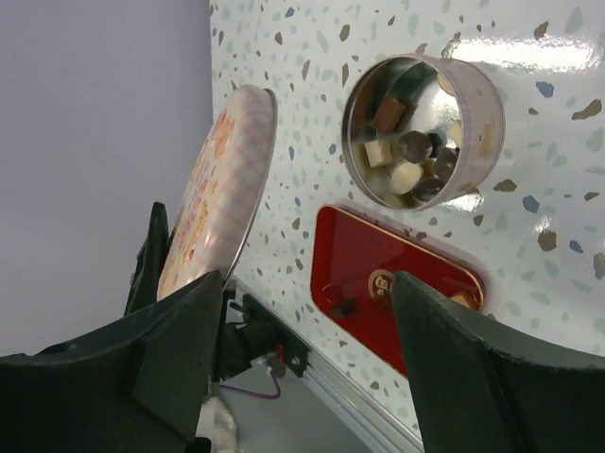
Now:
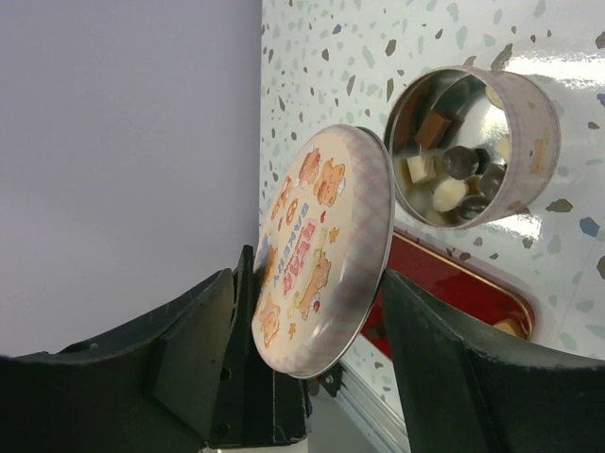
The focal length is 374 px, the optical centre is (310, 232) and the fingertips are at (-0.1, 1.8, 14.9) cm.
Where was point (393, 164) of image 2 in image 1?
[352, 148]
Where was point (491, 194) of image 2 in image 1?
[444, 177]
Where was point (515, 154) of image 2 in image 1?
[466, 139]
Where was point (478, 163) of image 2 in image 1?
[432, 147]
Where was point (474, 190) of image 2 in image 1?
[428, 172]
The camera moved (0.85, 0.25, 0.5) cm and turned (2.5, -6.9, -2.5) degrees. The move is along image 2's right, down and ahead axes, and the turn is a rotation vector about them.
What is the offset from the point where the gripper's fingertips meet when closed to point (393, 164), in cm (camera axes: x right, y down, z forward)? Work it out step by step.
Match in image 1: (352, 148)
Lens distortion: small
Corrected for the turn = (352, 148) rotated by (-2.5, 6.9, 2.5) degrees = (401, 166)
Disparity in x = 401 - 393 = 8 px, too small to triangulate
Depth by eye ≈ 37.5 cm
Right of the camera = (x - centre x) × depth / focal length = (393 - 310) × 37.5 / 374 = 8.3 cm
Down from the camera = (y - centre y) × depth / focal length = (164 - 232) × 37.5 / 374 = -6.8 cm
From the fingertips = (right, down, depth) - fingertips = (8.3, -6.8, 37.5) - (-0.1, 1.8, 14.9) = (8.4, -8.6, 22.6) cm
Between the fingers? no
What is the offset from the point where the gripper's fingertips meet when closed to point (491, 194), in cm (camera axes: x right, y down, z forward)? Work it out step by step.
Match in image 1: (444, 177)
Lens distortion: small
Corrected for the turn = (444, 177) rotated by (-2.5, 6.9, 2.5) degrees = (499, 198)
Disparity in x = 499 - 491 = 8 px, too small to triangulate
Depth by eye ≈ 31.7 cm
Right of the camera ≈ 15.5 cm
Down from the camera ≈ -3.2 cm
From the fingertips = (right, down, depth) - fingertips = (15.5, -3.2, 31.7) - (-0.1, 1.8, 14.9) = (15.6, -5.0, 16.8) cm
Between the fingers? no
